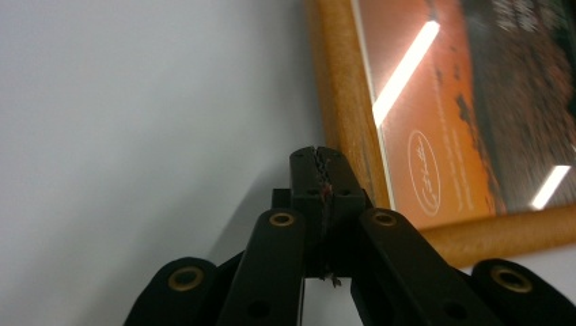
Input: Need the closer of the spot at <139, 55> and the spot at <341, 56> to the camera.
Output: spot at <341, 56>
Input: Figure out whether the spot at <113, 269> or the spot at <121, 67> is nearer the camera.
Output: spot at <113, 269>
Input: Please report the distance between the lens and the spot at <118, 253>. Answer in cm. Just the number.
Output: 11
